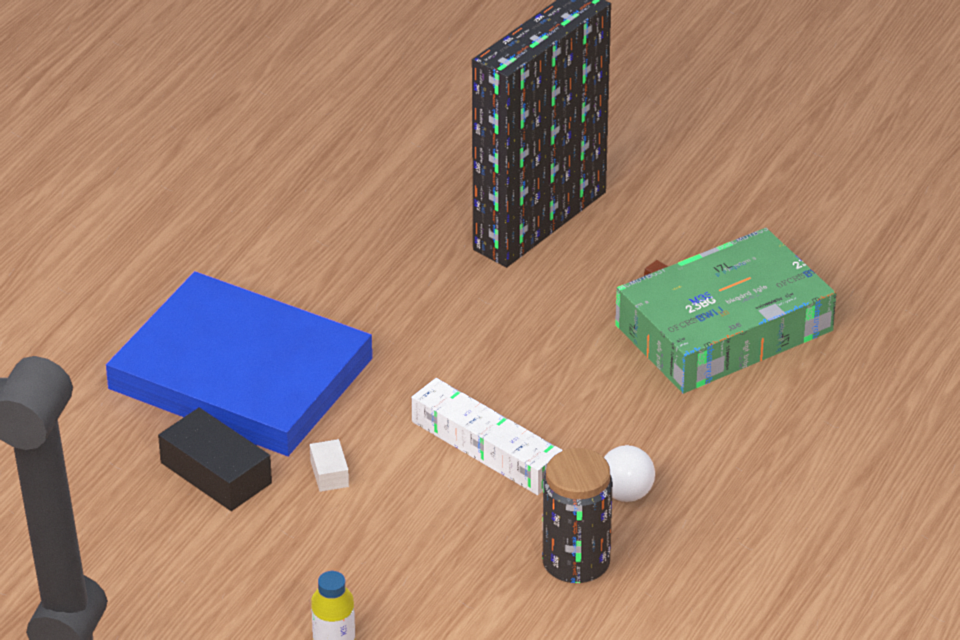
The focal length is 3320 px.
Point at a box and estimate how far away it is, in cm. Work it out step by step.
Position in the image: (483, 434)
Endpoints: (470, 455), (495, 412)
Span in pixels = √((495 - 470)² + (455 - 412)²) = 50 px
Physical span ≈ 5.9 cm
Depth = focal length · physical span / span in pixels = 3320 · 5.9 / 50 = 391.8 cm
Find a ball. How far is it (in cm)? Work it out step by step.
Position in the image: (630, 473)
Endpoints: (626, 446), (636, 499)
Span in pixels = √((636 - 626)² + (499 - 446)²) = 54 px
Physical span ≈ 6.2 cm
Depth = focal length · physical span / span in pixels = 3320 · 6.2 / 54 = 381.2 cm
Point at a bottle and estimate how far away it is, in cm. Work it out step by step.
Position in the image: (332, 608)
Endpoints: (311, 605), (353, 605)
Span in pixels = 353 - 311 = 42 px
Physical span ≈ 4.6 cm
Depth = focal length · physical span / span in pixels = 3320 · 4.6 / 42 = 363.6 cm
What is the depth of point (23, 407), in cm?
325.3
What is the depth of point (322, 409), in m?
3.947
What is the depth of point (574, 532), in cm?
368.3
